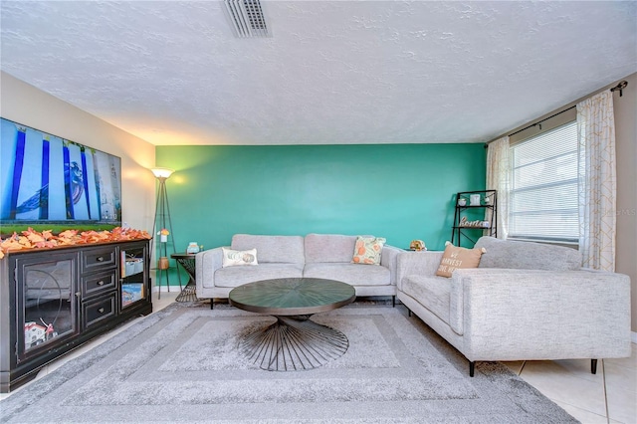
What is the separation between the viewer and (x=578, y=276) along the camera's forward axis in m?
1.59

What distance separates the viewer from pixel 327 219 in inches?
161

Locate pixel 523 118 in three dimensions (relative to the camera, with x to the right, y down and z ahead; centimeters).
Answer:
(245, -111, 311)

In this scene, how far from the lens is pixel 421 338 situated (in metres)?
2.21

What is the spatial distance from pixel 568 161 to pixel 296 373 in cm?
345

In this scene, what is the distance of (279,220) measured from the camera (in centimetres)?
409

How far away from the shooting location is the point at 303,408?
4.59 ft

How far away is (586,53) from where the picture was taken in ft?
6.12

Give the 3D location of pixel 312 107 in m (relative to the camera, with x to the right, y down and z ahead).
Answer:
(-0.07, -1.10, 2.74)

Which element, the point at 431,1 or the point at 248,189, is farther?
the point at 248,189

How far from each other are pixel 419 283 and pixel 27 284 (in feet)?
9.59

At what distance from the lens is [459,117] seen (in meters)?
3.03

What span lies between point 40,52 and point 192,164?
2.28 meters

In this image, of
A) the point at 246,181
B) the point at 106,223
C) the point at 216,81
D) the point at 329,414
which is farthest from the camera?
the point at 246,181

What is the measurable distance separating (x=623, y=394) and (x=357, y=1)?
2.73 metres

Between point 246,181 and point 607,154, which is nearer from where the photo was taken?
point 607,154

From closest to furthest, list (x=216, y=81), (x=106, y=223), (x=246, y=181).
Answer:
(x=216, y=81) → (x=106, y=223) → (x=246, y=181)

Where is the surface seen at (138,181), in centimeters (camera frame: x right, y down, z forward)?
(-252, -43, 364)

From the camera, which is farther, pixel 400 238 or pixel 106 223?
pixel 400 238

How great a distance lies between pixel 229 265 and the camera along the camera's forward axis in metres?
3.19

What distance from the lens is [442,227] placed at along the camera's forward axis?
4102 millimetres

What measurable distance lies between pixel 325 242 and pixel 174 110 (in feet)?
7.91

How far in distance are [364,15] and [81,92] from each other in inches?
101
